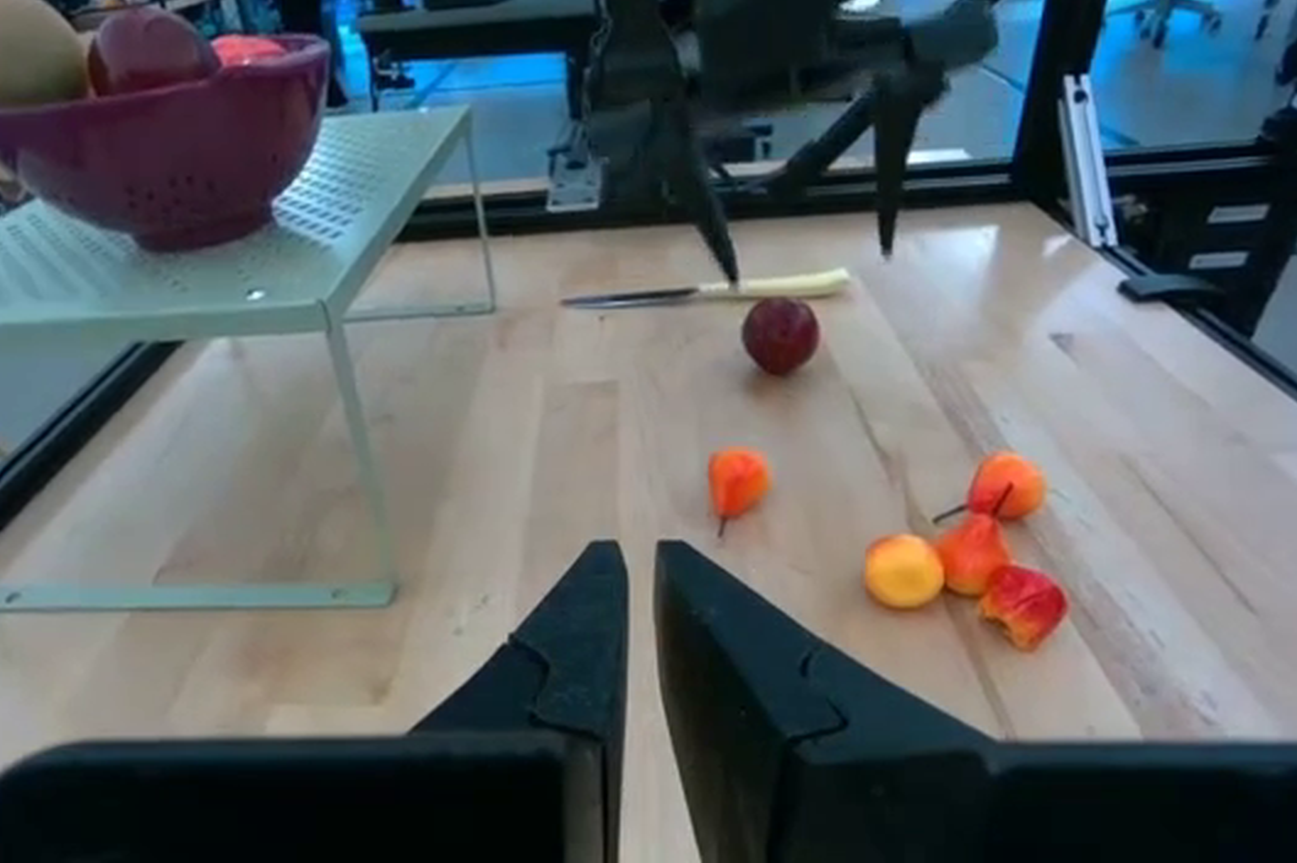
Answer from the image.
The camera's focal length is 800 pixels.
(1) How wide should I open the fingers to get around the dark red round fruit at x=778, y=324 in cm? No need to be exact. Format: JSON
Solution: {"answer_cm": 4}
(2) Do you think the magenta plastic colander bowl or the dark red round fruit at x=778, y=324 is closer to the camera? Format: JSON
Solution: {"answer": "magenta plastic colander bowl"}
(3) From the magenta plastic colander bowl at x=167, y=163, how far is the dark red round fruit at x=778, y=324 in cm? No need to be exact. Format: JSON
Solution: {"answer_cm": 34}
